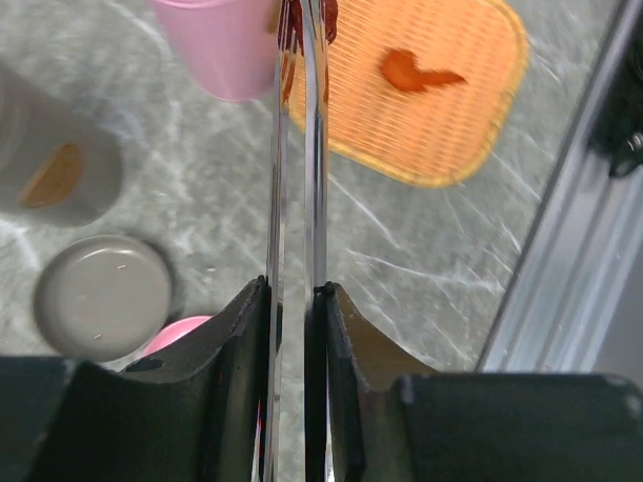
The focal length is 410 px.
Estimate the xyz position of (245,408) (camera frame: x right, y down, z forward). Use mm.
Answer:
(-17, 38, 94)

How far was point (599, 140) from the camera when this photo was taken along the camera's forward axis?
0.389 m

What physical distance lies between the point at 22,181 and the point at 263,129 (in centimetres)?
20.2

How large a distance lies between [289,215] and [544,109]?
26.5 cm

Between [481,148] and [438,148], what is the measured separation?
3.7cm

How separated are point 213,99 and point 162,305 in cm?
20.3

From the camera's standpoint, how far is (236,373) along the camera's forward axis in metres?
0.082

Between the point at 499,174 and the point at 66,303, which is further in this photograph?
the point at 499,174

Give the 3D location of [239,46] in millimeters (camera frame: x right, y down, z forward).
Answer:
(-63, -150, 316)

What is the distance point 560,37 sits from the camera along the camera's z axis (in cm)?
40.5

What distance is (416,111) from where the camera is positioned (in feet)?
1.272

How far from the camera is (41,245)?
0.383 meters

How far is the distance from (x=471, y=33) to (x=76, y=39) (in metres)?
0.390

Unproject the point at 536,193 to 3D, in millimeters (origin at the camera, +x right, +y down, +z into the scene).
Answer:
(202, -45, 388)

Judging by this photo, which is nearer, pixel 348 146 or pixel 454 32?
pixel 348 146

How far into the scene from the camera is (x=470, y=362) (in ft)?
1.218

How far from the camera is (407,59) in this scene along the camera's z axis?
0.383 m

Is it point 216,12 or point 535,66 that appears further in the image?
point 535,66

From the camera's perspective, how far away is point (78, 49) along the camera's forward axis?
0.405 metres

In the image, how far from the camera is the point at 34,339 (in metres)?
0.374

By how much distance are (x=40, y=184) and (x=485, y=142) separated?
14.19 inches

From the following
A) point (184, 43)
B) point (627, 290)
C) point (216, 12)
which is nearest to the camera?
point (216, 12)

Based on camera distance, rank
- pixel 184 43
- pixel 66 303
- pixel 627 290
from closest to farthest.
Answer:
pixel 184 43 < pixel 66 303 < pixel 627 290
